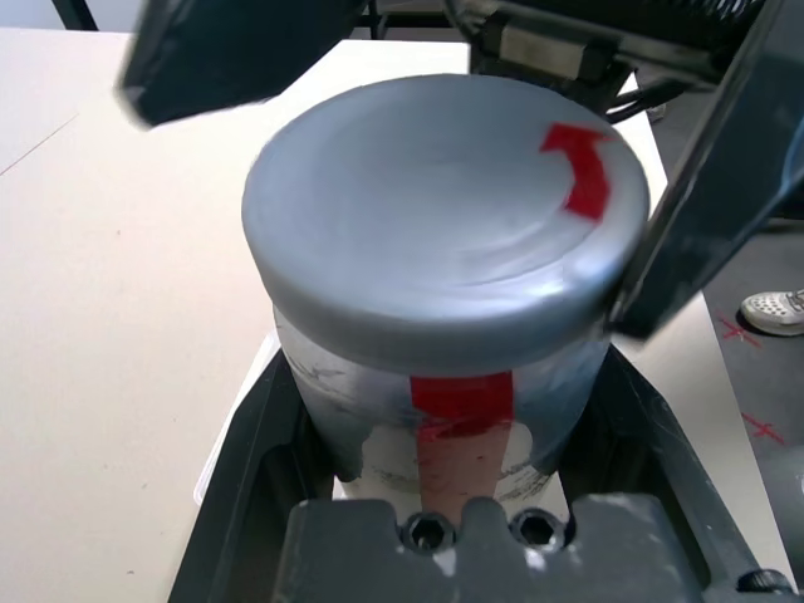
<question>How far should the jaws open to grab the round grey cap near x=445, y=225?
[A] 122 mm [B] 25 mm [C] 56 mm [D] 12 mm</question>
<answer>[C]</answer>
<question>Depth of the round grey cap near x=445, y=225 from the viewer?
[A] 101 mm [B] 68 mm [C] 31 mm [D] 46 mm</question>
<answer>[B]</answer>
